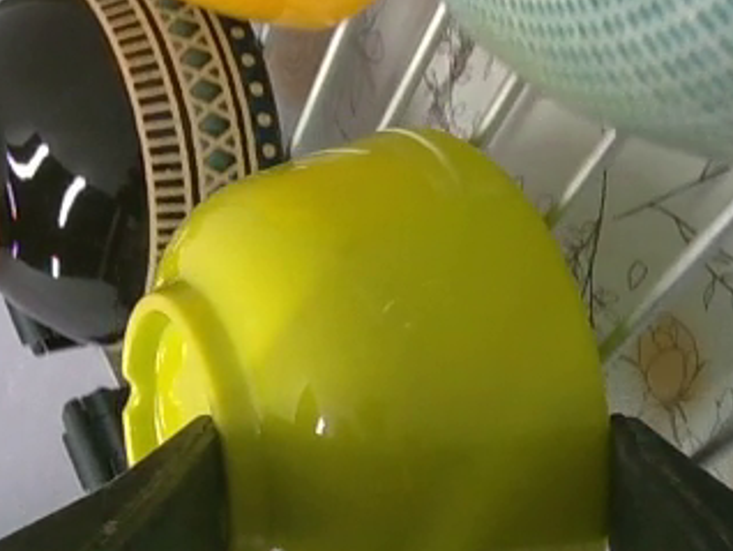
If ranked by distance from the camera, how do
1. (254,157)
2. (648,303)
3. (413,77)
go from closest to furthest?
(648,303) → (254,157) → (413,77)

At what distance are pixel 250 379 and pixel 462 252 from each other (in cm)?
3.6

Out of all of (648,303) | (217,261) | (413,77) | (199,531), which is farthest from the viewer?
(413,77)

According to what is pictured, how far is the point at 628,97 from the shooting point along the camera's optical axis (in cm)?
10.0

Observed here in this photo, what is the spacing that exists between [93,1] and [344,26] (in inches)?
2.93

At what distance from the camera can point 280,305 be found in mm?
134

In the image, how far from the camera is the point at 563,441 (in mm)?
131

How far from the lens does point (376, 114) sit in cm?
26.3

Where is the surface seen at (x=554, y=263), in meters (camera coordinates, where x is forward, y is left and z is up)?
(0.135, -0.028, 0.002)

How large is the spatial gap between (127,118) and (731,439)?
0.487 ft

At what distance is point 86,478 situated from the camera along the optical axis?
25.8cm

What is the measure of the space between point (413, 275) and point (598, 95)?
4.1cm

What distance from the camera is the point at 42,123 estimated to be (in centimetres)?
21.0

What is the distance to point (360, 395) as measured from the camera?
0.127m

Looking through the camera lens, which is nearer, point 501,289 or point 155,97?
point 501,289

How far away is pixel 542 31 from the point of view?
9.9 centimetres

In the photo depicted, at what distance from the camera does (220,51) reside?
8.50 inches

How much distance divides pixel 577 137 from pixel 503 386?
0.094 metres

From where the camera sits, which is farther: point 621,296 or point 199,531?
point 621,296

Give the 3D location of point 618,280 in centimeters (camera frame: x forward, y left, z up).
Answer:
(20.0, -5.7, -0.1)

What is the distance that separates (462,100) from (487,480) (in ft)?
0.423

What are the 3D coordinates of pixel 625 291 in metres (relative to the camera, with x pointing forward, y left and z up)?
(0.199, -0.058, -0.004)

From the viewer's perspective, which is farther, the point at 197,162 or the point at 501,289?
the point at 197,162
